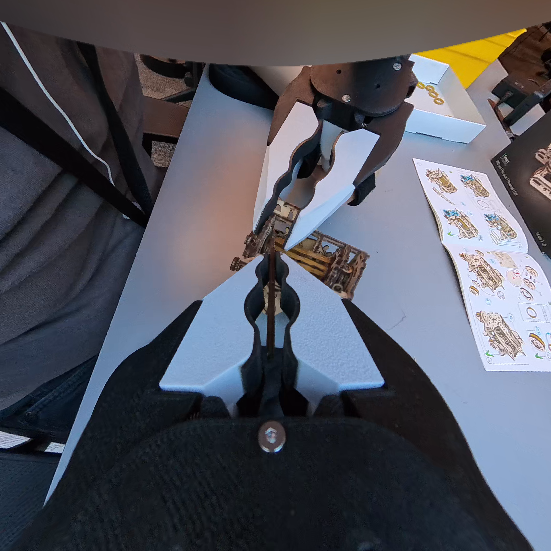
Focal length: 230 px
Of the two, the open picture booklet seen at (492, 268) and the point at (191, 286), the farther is the open picture booklet seen at (492, 268).
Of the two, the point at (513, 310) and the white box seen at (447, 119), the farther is the white box seen at (447, 119).
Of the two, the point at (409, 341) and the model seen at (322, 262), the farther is the point at (409, 341).
